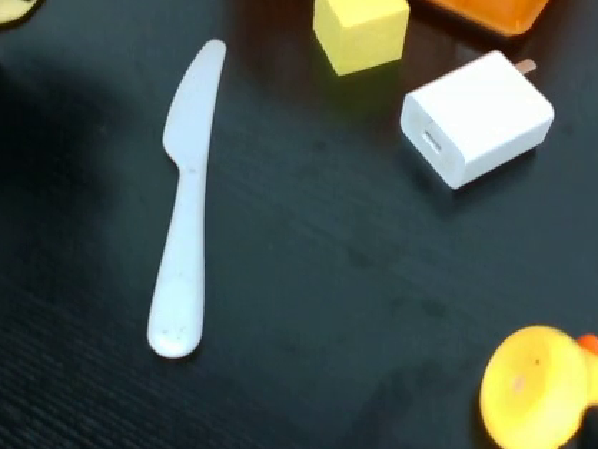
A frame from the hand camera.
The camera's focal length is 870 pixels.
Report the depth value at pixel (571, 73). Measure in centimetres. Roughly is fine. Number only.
46
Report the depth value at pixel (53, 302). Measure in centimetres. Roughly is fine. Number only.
38
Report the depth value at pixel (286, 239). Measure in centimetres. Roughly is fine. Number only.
40
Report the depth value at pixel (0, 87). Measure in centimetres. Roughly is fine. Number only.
44
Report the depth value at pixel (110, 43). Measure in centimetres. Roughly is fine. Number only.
46
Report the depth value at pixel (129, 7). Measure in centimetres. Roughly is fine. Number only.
47
